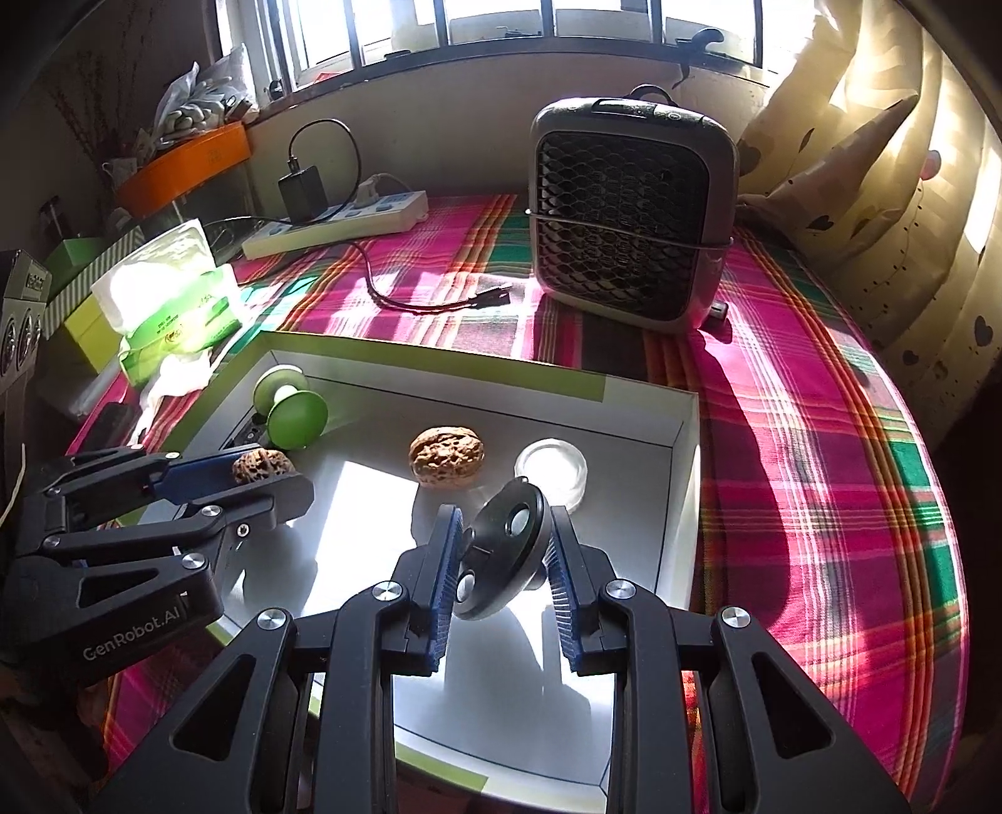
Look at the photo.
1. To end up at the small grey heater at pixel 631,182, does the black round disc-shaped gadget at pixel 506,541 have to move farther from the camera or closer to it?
farther
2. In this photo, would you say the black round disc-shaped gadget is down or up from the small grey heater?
down
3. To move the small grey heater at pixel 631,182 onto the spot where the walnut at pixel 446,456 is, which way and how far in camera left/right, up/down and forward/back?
8.5 cm left, 13.0 cm down, 1.1 cm back
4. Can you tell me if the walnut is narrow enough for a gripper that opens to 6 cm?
yes
